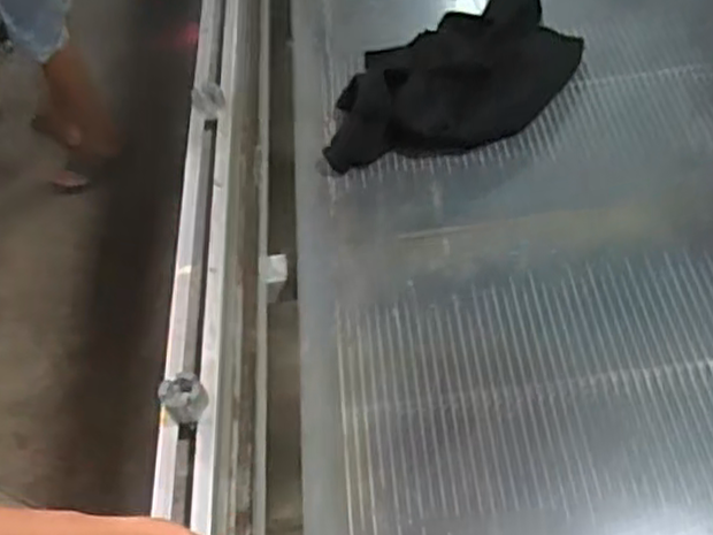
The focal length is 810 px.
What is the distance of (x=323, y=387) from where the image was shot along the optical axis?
756mm

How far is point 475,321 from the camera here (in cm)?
79.7

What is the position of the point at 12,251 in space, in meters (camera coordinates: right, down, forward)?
(-0.795, -0.034, 1.943)

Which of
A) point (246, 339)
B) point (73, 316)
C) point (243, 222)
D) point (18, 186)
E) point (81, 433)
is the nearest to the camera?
point (246, 339)

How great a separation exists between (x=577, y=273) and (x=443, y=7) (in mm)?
539

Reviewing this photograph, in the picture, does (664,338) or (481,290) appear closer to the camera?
(664,338)

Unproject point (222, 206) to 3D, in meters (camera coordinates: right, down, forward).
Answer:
(-0.144, -0.065, 0.901)

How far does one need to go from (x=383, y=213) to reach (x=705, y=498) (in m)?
0.438

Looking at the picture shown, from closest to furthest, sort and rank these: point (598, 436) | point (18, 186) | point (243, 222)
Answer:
point (598, 436) → point (243, 222) → point (18, 186)

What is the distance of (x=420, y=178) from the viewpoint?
0.922m

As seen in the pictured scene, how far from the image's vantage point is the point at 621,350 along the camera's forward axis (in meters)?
0.748

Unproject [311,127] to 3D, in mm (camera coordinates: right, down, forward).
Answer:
(-55, -173, 1027)

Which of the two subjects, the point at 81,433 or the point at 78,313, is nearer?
the point at 81,433

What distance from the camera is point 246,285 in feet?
2.796

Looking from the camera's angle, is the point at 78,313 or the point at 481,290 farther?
the point at 78,313

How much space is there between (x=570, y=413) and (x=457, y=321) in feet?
0.478

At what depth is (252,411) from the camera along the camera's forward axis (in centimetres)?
78.2

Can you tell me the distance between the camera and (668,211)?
2.820 ft

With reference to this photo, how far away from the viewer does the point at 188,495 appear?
0.723 m

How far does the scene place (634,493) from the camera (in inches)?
26.32

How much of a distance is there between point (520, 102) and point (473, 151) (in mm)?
90

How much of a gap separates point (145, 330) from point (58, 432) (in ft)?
0.973

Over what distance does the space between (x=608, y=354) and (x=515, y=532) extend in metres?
0.196
